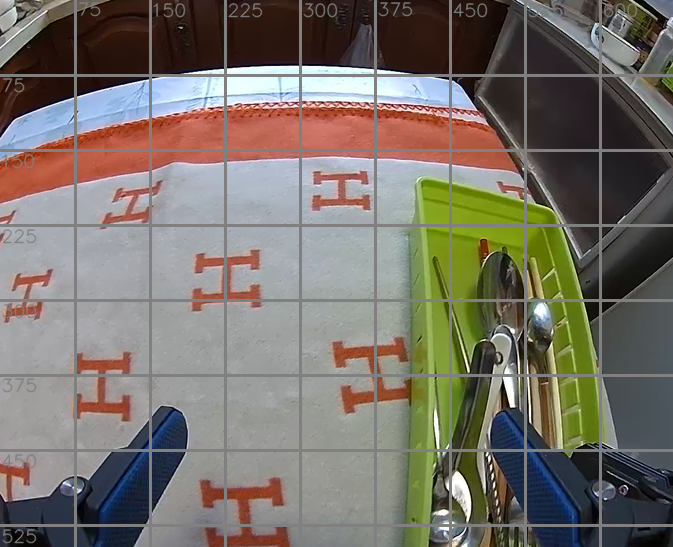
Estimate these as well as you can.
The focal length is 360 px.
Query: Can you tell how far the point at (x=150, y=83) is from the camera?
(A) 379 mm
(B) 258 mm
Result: A
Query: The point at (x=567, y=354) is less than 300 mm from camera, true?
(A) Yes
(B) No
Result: A
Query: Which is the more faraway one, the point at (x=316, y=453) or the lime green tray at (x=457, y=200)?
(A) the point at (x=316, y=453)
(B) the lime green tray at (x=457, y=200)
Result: B
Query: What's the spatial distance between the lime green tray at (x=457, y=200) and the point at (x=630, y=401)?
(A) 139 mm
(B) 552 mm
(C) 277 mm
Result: B
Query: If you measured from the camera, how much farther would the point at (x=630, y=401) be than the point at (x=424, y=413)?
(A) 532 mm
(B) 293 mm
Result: B
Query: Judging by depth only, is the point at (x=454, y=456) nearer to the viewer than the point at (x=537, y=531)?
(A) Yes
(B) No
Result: B
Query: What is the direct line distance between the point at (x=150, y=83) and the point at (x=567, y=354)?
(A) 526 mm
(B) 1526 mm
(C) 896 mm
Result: A
